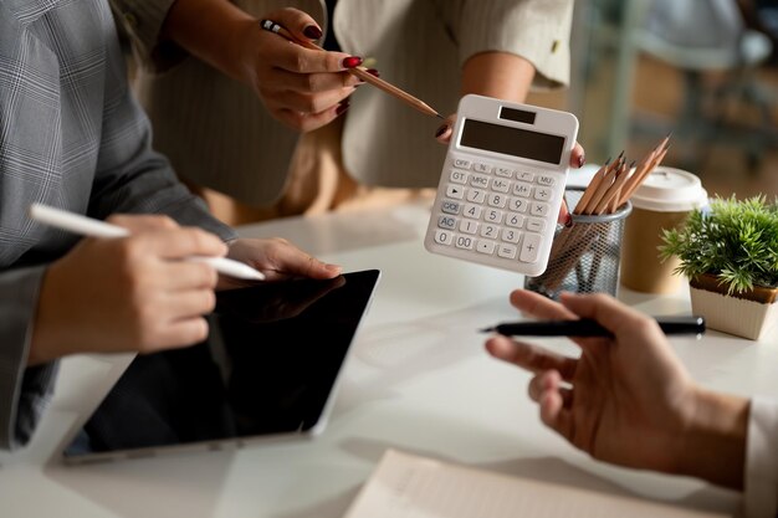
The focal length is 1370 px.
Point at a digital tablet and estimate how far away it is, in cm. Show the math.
Location: (235, 374)
Endpoints: (66, 458), (379, 275)
Apparent span = √((379 − 66)² + (458 − 275)²) = 363 px
Actual span ≈ 25.8 cm
Distance = focal length × actual span ÷ apparent span = 1370 × 25.8 ÷ 363 = 97.4 cm
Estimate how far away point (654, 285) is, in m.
1.189
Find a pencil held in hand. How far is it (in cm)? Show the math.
Location: (358, 72)
Endpoints: (261, 20), (444, 117)
Apparent span = √((444 − 261)² + (117 − 20)²) = 207 px
Actual span ≈ 16.6 cm
Distance = focal length × actual span ÷ apparent span = 1370 × 16.6 ÷ 207 = 109.9 cm
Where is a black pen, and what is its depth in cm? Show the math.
Location: (590, 327)
Endpoints: (481, 329), (702, 324)
Apparent span = √((702 − 481)² + (329 − 324)²) = 221 px
Actual span ≈ 15.4 cm
Distance = focal length × actual span ÷ apparent span = 1370 × 15.4 ÷ 221 = 95.5 cm
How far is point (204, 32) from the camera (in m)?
1.262
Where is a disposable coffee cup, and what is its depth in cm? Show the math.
Location: (650, 225)
Endpoints: (638, 291), (676, 169)
Apparent span = √((676 − 638)² + (291 − 169)²) = 128 px
Actual span ≈ 10.9 cm
Distance = focal length × actual span ÷ apparent span = 1370 × 10.9 ÷ 128 = 116.7 cm
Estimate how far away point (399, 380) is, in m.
1.038
